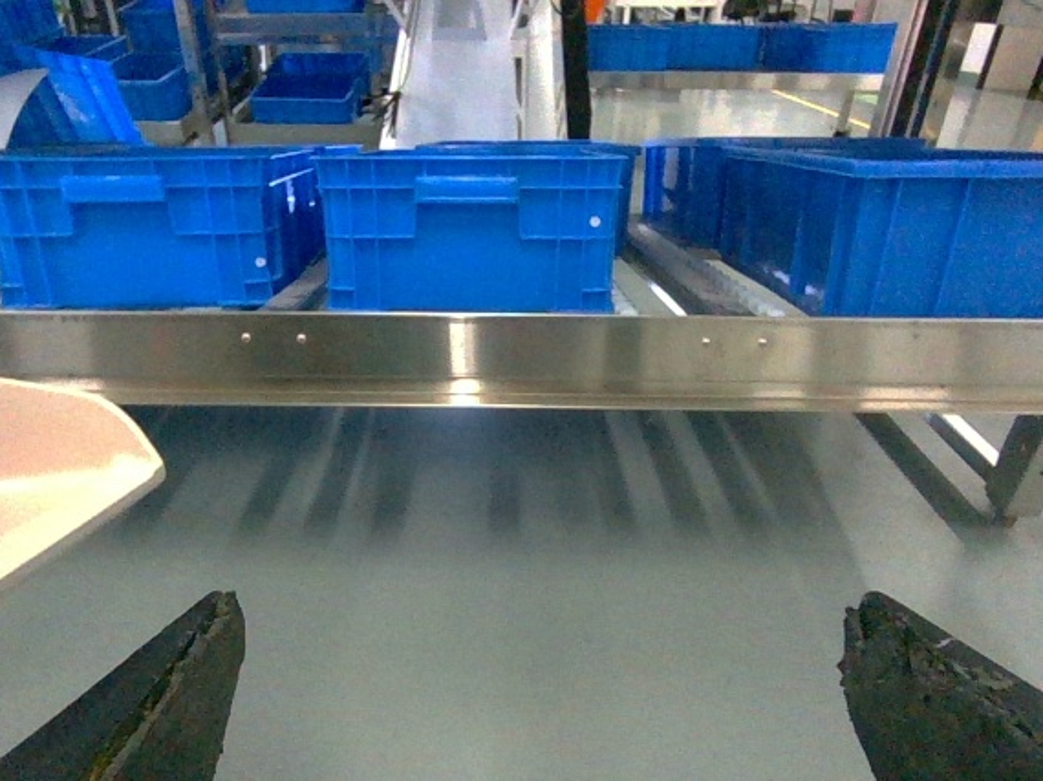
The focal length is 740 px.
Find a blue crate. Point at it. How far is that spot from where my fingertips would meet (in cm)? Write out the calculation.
Where the fingertips would meet: pixel (531, 622), depth ≈ 10.1 cm
Blue crate: pixel (434, 229), depth ≈ 76.2 cm
Ahead = object depth - fingertip depth = 76.2 - 10.1 = 66.1 cm
Right of the fingertips ≈ -4.2 cm
Down from the fingertips ≈ -25.8 cm
Distance = √(ahead² + right² + down²) = √(66.1² + (-4.2)² + (-25.8)²) = 71.1 cm
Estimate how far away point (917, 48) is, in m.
1.250
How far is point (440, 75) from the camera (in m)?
1.705
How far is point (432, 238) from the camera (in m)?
0.767
